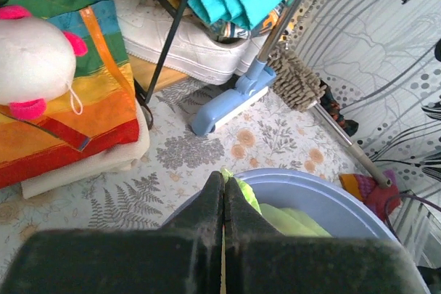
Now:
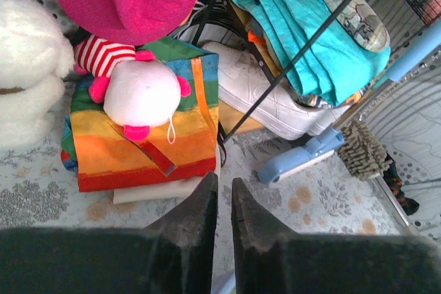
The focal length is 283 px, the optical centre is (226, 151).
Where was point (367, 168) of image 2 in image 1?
[304, 97]
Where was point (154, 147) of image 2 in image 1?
[59, 123]
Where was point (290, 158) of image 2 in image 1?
[222, 103]
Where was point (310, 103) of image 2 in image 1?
[224, 33]
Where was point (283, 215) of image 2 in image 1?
[228, 164]
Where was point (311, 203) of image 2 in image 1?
[255, 145]
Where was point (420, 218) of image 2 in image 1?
[361, 136]
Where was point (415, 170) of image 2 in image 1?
[350, 91]
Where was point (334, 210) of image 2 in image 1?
[279, 148]
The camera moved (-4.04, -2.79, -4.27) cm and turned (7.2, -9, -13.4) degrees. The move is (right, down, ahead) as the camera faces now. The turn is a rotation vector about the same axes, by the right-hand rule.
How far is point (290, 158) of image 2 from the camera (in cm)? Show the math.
Match in image 1: (222, 103)
Lens distortion: small
With the camera's turn undone = (222, 103) rotated by (-7.2, 9, 13.4) degrees = (273, 144)
Shift in x = 273 - 290 = -17 px
Pixels from centre = 273 - 226 = 47 px
Depth = (focal length · move right - pixels from centre · move ahead) / shift = (283 · (-4.04) - 47 · (-4.27)) / (-17) = (-1143.32 - (-200.69)) / (-17) = -942.63 / (-17) = 55.4 cm
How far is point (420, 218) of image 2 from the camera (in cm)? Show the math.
Match in image 1: (361, 136)
Lens distortion: small
With the camera's turn undone = (361, 136) rotated by (-7.2, 9, 13.4) degrees = (417, 212)
Shift in y = 212 - 218 = -6 px, too small to triangulate
Depth ≈ 76.5 cm
